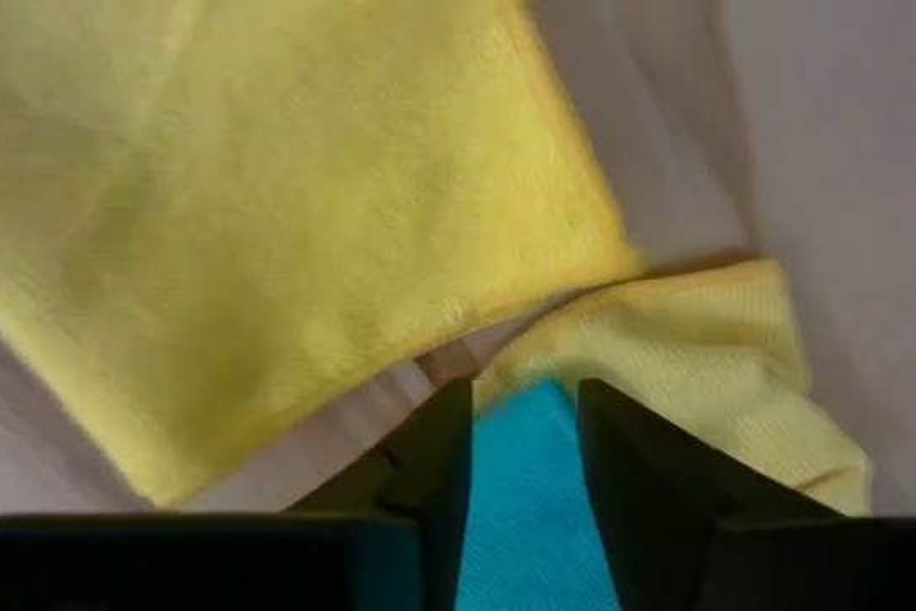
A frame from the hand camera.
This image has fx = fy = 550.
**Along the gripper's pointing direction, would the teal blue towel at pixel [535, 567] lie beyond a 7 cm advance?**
no

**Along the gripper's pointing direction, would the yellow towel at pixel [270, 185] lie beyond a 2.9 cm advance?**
yes

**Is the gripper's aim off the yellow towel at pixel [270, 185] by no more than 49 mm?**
no

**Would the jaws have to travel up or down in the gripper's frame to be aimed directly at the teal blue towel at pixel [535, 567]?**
down

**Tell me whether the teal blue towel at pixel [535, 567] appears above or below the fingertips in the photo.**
below

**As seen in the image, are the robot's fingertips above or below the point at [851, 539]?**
above

